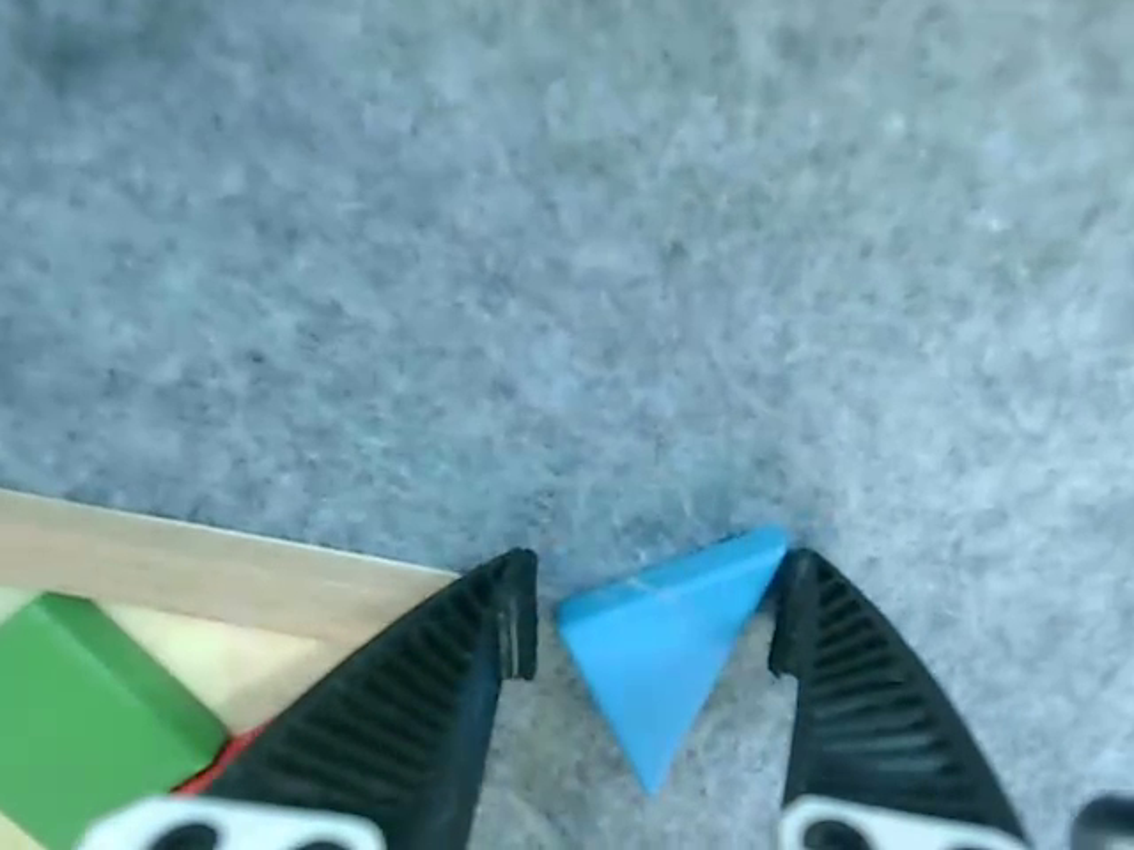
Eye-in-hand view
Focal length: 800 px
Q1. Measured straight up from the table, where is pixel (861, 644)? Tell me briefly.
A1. Relative to the table, the height of pixel (861, 644) is 2.0 centimeters.

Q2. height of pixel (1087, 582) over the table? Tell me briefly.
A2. Pixel (1087, 582) is 0.0 centimeters above the table.

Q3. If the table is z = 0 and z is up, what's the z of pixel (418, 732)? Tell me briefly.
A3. Pixel (418, 732) is 3.4 centimeters above the table.

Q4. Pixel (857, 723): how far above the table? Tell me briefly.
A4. Measured up from the table, pixel (857, 723) is at 3.2 centimeters.

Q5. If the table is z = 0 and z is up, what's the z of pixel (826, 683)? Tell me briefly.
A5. Measured up from the table, pixel (826, 683) is at 2.6 centimeters.

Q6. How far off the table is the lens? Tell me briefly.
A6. The camera is 10.2 centimeters above the table.

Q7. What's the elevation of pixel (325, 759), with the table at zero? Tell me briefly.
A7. Measured up from the table, pixel (325, 759) is at 3.9 centimeters.

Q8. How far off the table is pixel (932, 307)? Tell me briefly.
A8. Measured up from the table, pixel (932, 307) is at 0.0 centimeters.

